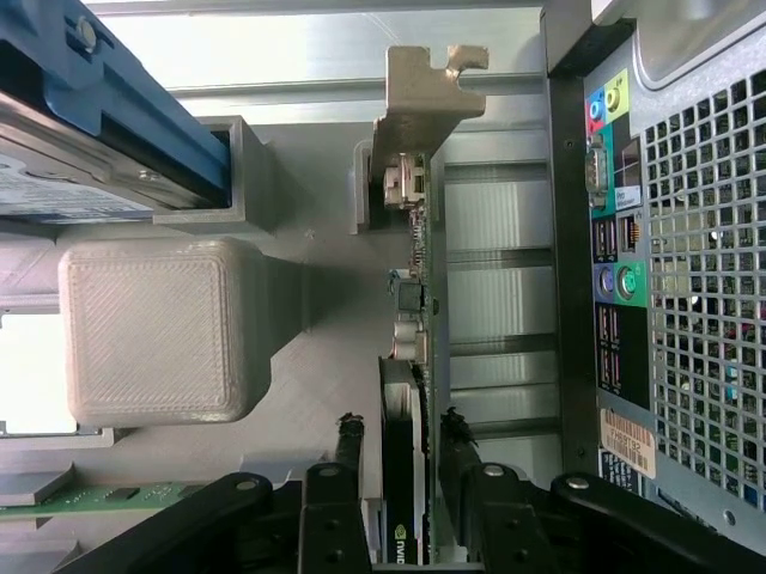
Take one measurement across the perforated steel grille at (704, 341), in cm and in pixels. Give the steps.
True size ~ 11.1 cm
Edge pixels: (704, 99), (704, 476)
Size in pixels = 476 - 99 = 377 px
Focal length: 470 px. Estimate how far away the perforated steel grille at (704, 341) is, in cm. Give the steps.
Distance from the camera = focal length * true size / size in pixels = 470 * 11.1 / 377 = 13.8 cm
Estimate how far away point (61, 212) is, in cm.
16.9
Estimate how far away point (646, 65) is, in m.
0.157
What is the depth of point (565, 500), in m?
0.095
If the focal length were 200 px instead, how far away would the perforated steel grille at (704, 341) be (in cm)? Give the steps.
Distance from the camera = focal length * true size / size in pixels = 200 * 11.1 / 377 = 5.9 cm
